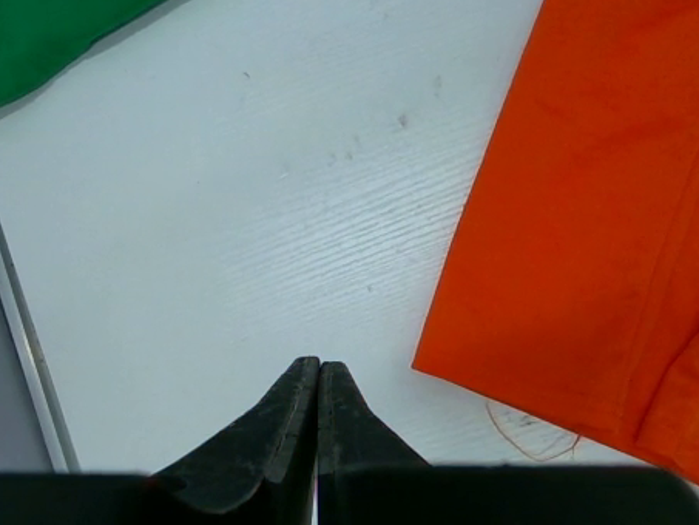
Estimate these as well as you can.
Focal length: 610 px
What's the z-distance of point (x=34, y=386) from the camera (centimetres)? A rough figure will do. 41 centimetres
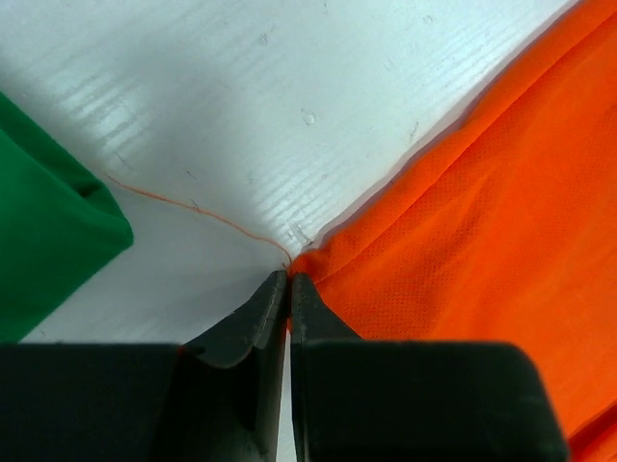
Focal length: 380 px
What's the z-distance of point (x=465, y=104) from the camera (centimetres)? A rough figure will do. 15 centimetres
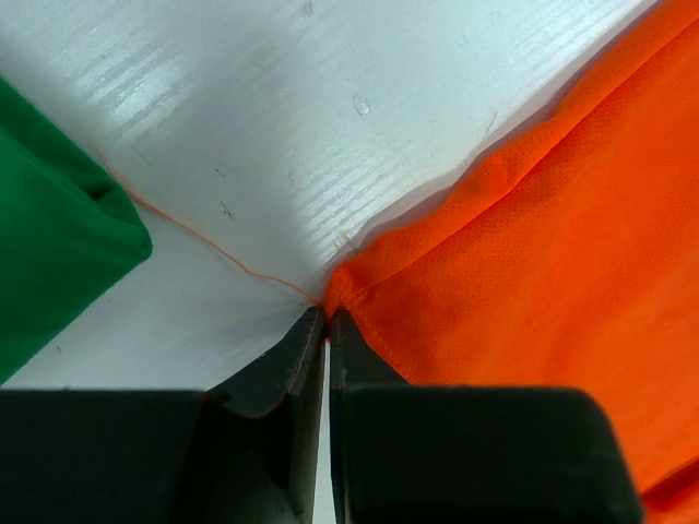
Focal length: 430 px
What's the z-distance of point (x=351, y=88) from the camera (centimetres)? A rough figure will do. 12 centimetres
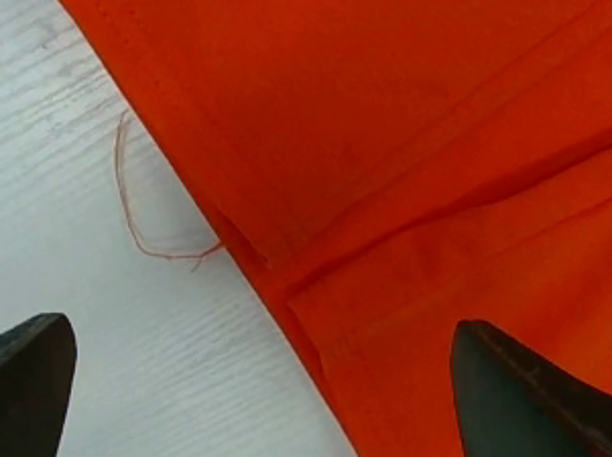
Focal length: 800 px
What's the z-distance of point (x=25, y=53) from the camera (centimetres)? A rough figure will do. 25 centimetres
